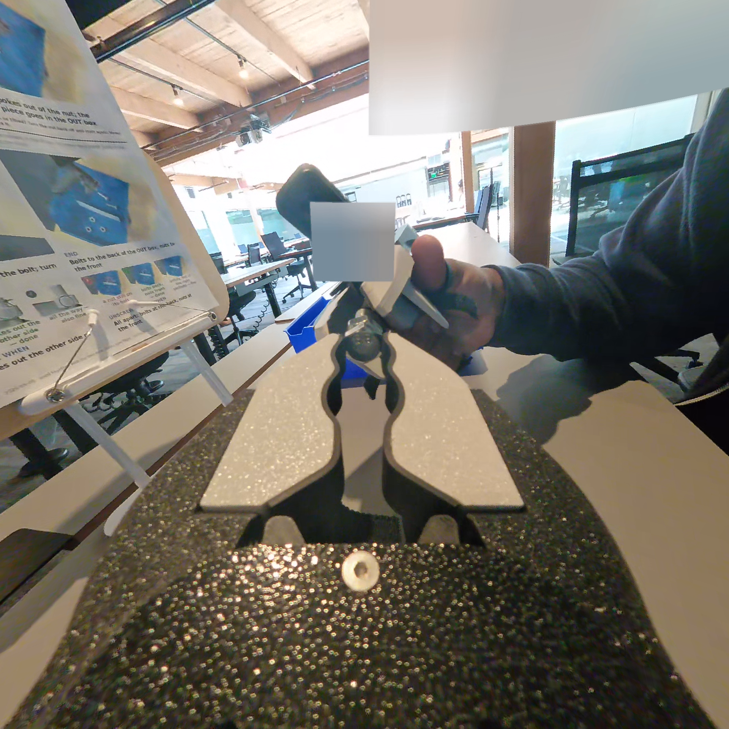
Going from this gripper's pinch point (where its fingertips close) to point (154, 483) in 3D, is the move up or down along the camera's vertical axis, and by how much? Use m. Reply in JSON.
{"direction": "down", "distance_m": 0.037}

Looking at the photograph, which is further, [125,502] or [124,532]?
[125,502]

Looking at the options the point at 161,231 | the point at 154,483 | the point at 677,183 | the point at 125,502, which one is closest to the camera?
the point at 154,483

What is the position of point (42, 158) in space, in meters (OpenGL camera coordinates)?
(-0.296, 0.189, -0.281)

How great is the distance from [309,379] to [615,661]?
0.275 ft

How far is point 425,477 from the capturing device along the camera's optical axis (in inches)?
2.66

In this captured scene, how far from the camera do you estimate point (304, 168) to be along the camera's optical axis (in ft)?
0.748

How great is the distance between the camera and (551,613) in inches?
1.76

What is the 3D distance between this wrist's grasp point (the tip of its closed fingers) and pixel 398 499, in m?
0.083

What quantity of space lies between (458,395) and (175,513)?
7.5cm

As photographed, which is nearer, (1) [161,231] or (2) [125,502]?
(2) [125,502]

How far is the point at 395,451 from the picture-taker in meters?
0.074

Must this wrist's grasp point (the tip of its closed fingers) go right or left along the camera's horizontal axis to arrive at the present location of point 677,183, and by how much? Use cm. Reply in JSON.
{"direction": "right", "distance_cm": 29.0}

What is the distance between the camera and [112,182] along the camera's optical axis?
0.334 m

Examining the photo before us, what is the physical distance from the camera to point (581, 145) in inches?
147.47

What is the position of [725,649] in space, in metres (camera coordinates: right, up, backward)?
(0.183, -0.144, -0.155)

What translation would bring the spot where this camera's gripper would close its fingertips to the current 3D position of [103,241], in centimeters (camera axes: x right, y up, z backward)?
(-27.1, 11.7, -17.6)

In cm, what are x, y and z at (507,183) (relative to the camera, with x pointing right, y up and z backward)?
(217.3, 276.3, -466.2)

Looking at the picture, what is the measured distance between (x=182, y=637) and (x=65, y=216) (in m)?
0.402

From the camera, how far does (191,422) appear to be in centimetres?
48.8

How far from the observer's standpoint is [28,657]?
0.727ft

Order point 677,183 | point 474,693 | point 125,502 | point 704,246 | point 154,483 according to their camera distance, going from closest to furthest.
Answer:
1. point 474,693
2. point 154,483
3. point 704,246
4. point 677,183
5. point 125,502

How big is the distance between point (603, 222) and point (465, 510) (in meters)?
1.884

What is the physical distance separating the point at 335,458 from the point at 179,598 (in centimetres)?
3.6

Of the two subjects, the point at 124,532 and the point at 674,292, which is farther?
the point at 674,292

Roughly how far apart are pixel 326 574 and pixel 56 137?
455 mm

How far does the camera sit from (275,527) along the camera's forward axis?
2.27 inches
